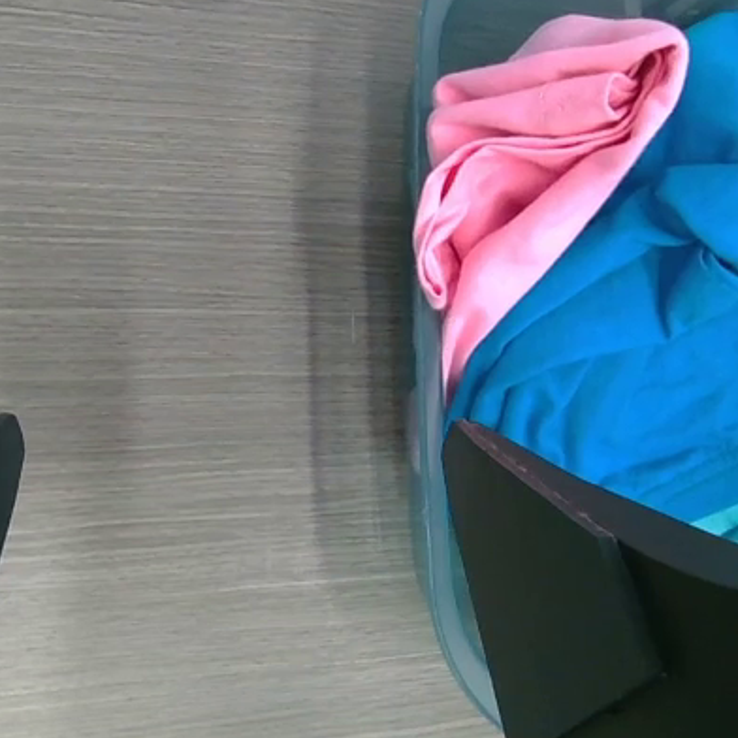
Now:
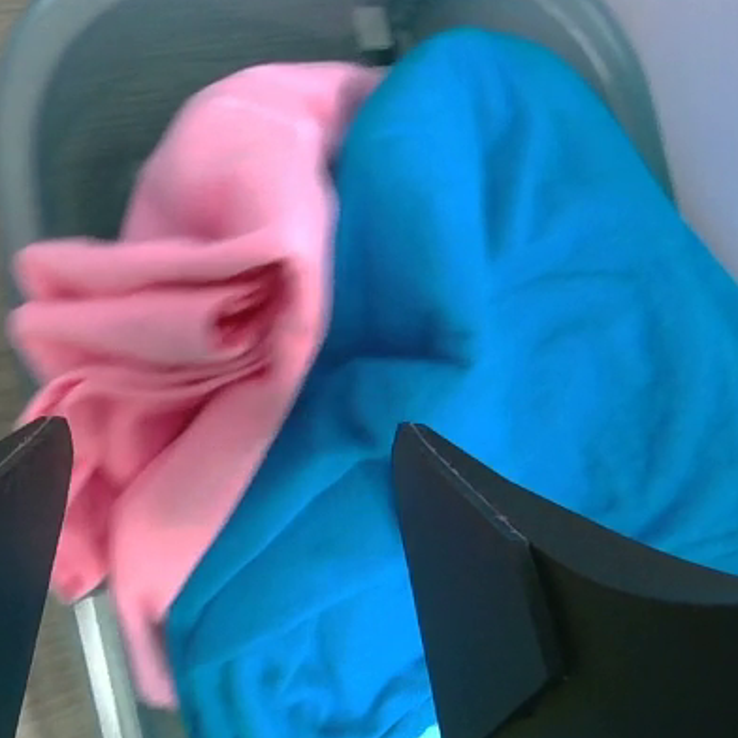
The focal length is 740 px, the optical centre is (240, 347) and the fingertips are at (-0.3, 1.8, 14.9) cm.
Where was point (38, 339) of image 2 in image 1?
[452, 124]
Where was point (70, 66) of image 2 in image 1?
out of view
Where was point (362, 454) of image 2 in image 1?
[654, 238]
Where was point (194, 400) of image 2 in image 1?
[566, 160]
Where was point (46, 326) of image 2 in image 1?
[461, 114]
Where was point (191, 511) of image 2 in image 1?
[527, 255]
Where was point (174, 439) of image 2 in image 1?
[537, 196]
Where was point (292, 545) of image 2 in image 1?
[580, 308]
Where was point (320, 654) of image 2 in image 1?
[575, 404]
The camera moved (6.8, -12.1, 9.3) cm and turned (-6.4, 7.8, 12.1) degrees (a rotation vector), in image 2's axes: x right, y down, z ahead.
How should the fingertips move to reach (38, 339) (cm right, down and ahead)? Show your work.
In image 1: (452, 124)
Lens distortion: small
Without the rotation = (452, 124) rotated by (6.4, -7.8, -12.1) degrees = (293, 7)
Shift in y = 7 - 339 = -332 px
Pixels from centre = 7 - 347 = -340 px
Depth = (focal length × move down - pixels from centre × move ahead) / shift = (740 × (-12.1) - (-340) × 9.3) / (-332) = (-8954 - (-3162)) / (-332) = -5792 / (-332) = 17.4 cm
Right of the camera = (x - centre x) × depth / focal length = (38 - 240) × 17.4 / 740 = -4.7 cm
Down from the camera = (y - centre y) × depth / focal length = (339 - 347) × 17.4 / 740 = -0.2 cm
From the fingertips = (right, down, depth) - fingertips = (-4.7, -0.2, 17.4) - (-0.3, 1.8, 14.9) = (-4.4, -2.0, 2.5) cm
Between the fingers? no
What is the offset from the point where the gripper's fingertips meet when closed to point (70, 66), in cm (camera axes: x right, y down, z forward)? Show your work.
In image 1: out of view, so can't triangulate
Estimated depth ≈ 22.1 cm
Right of the camera = (x - centre x) × depth / focal length = (70 - 240) × 22.1 / 740 = -5.1 cm
Down from the camera = (y - centre y) × depth / focal length = (66 - 347) × 22.1 / 740 = -8.4 cm
From the fingertips = (right, down, depth) - fingertips = (-5.1, -8.4, 22.1) - (-0.3, 1.8, 14.9) = (-4.8, -10.2, 7.2) cm
Between the fingers? no
